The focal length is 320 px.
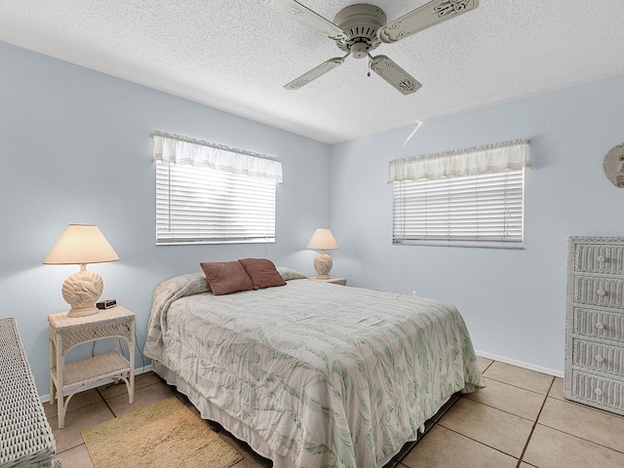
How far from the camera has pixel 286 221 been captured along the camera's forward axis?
4141mm

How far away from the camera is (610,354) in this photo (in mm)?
2312

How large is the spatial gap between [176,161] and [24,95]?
112cm

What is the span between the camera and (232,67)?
8.39ft

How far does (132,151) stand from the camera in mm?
2814

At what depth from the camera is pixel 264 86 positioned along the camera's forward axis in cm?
288

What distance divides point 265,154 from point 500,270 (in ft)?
9.39

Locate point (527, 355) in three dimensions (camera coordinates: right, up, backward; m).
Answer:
(2.07, -1.16, -3.07)

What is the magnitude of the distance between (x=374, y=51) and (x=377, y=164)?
1.94 metres

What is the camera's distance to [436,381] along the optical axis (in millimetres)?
2088

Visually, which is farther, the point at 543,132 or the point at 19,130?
the point at 543,132

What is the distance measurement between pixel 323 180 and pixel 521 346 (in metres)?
3.05

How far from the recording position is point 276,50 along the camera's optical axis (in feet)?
7.57

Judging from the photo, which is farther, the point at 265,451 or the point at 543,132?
the point at 543,132

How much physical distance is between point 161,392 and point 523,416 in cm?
268

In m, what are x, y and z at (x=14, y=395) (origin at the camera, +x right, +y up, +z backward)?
(-0.86, -0.47, -0.93)

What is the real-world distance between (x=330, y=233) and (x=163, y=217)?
2.03 metres

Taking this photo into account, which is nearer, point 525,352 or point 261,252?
point 525,352

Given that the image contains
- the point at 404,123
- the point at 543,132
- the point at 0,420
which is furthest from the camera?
the point at 404,123

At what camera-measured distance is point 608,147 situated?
2.65 m

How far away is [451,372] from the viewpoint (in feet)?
7.42

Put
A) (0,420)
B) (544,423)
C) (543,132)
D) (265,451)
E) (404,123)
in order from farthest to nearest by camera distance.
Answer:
(404,123), (543,132), (544,423), (265,451), (0,420)

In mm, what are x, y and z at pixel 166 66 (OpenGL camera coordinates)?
(-1160, 1331, -2555)
